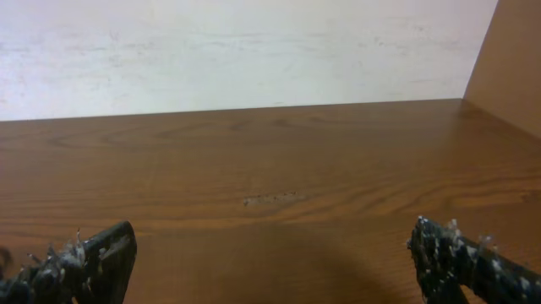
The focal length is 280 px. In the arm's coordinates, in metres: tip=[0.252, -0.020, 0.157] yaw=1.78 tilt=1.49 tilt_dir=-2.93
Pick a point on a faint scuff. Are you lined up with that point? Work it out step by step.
Faint scuff: pixel (270, 200)
Going straight down, the gripper lands: below the image
Error right in the image ≈ -0.003 m
Error up in the image ≈ 0.212 m
Image right, in the arm's axes = (cos(yaw), sin(yaw)) = (cos(1.78), sin(1.78)) = (-0.208, 0.978)
Image up, in the arm's axes = (-sin(yaw), cos(yaw)) = (-0.978, -0.208)
Move = error right × image right + error up × image up = -0.003 × (-0.208, 0.978) + 0.212 × (-0.978, -0.208) = (-0.207, -0.047) m
New position = tip + move = (0.252, -0.020) + (-0.207, -0.047) = (0.045, -0.067) m
Length of the move = √((-0.207)² + (-0.047)²) = 0.212 m
Lined up (within 0.02 m)? 0.212 ≥ 0.02, so no
